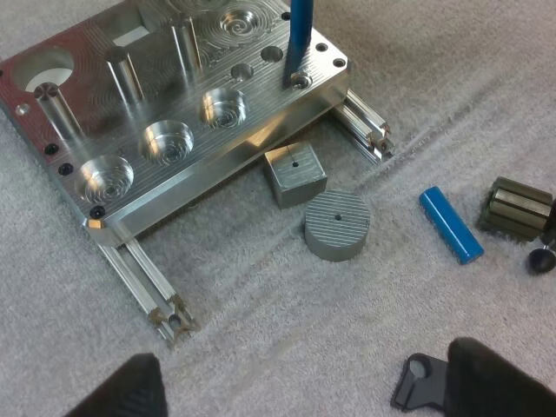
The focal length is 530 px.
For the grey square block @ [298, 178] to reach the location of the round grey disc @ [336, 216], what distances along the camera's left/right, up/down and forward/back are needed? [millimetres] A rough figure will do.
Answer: right: 29, then down: 30, then back: 12
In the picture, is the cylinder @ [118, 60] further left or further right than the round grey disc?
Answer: left
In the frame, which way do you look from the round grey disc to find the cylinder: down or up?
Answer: up
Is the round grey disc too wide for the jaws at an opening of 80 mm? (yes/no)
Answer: No
